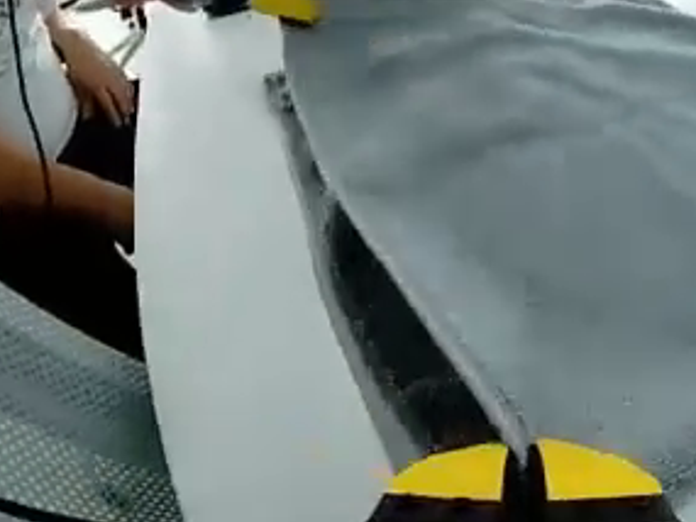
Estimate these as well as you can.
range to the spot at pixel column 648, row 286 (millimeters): 174
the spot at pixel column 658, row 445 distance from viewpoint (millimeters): 134
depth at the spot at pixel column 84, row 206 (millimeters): 663
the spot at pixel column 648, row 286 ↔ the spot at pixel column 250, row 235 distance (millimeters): 183
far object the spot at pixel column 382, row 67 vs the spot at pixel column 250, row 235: spot at pixel column 382, row 67
